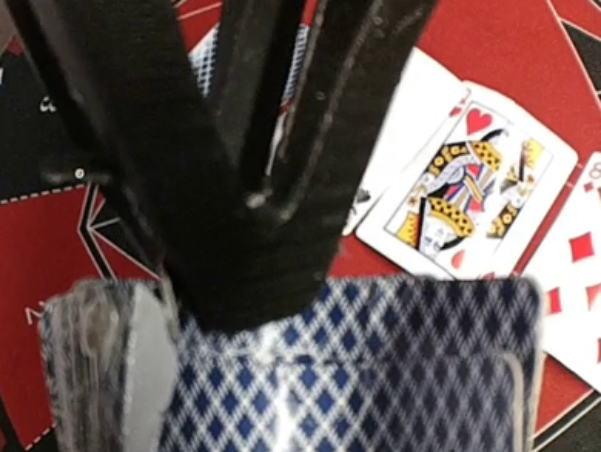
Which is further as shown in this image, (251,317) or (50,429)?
(50,429)

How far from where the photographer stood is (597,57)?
207 millimetres

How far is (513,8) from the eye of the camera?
0.723 ft

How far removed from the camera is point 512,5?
221 millimetres

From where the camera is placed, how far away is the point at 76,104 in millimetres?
69

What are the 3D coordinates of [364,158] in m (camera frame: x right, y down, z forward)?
(0.008, -0.008, 0.062)

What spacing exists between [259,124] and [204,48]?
7.17 inches

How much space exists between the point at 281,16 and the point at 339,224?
4.2 cm

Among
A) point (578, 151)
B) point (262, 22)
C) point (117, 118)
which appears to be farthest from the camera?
point (578, 151)

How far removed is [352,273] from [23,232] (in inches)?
6.75

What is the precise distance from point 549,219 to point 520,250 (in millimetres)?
18

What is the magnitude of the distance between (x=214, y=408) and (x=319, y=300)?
0.020 m

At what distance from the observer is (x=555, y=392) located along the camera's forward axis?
7.02 inches

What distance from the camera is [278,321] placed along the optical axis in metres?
0.061

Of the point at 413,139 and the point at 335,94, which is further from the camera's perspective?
the point at 413,139

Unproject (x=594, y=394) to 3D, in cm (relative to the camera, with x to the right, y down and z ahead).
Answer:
(11.7, 6.4, 17.5)

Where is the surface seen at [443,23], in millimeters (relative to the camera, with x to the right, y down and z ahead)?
(67, -95, 225)

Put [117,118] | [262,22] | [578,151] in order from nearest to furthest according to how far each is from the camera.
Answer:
1. [117,118]
2. [262,22]
3. [578,151]

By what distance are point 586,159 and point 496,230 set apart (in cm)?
5.4

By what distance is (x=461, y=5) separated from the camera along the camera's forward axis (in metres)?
0.226

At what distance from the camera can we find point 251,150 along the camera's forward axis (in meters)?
0.084

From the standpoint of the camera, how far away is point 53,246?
240 millimetres

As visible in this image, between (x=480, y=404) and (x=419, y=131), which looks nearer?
(x=480, y=404)
